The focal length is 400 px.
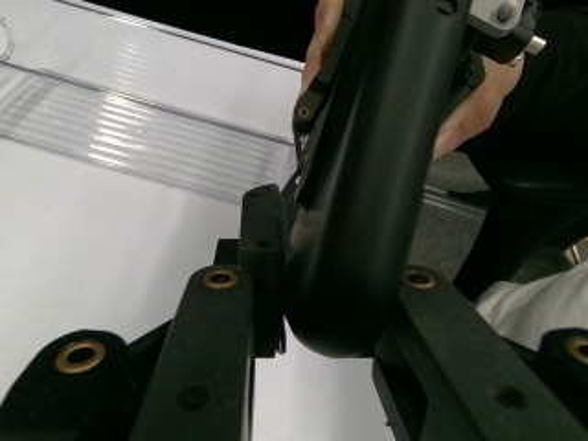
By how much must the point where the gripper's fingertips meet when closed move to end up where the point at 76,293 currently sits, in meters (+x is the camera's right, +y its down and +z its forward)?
(-0.141, 0.044, 0.131)

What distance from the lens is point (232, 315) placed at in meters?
0.069

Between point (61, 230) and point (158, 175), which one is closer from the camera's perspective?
point (61, 230)

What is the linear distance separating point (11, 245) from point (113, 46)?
252 mm

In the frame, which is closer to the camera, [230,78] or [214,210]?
[214,210]

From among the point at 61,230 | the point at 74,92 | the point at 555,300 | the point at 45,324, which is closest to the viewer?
the point at 45,324

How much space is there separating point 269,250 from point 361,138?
0.033m

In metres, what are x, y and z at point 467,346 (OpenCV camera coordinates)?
(0.026, 0.019, 0.062)

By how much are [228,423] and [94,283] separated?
0.235m

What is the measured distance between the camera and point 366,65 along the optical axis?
73 mm

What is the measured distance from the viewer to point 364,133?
7.1 cm

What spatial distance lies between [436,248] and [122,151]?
0.990m

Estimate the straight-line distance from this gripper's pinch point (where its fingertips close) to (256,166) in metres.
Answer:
0.244

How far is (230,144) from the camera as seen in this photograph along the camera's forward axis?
35.8 centimetres

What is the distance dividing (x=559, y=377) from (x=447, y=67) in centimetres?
5.3

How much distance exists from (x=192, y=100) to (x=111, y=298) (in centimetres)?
21.7

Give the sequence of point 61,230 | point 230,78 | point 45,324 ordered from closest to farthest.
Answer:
point 45,324 < point 61,230 < point 230,78

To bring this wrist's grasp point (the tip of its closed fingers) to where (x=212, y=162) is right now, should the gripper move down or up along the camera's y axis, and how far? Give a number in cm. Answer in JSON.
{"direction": "up", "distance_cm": 5.2}

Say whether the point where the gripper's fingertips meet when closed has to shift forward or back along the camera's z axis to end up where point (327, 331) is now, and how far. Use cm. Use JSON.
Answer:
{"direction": "back", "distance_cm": 3.7}

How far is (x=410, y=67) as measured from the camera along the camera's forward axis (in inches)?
2.76

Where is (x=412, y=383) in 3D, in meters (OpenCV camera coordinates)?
(0.021, 0.029, 0.072)

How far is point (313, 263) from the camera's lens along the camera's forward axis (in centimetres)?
7.4

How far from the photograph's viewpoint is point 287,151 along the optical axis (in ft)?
1.213

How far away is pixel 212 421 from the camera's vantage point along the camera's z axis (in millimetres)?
48

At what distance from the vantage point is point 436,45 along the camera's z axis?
0.070 m

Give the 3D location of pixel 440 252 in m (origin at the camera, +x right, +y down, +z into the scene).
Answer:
(0.406, 0.090, 1.136)

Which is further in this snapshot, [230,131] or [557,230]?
[557,230]
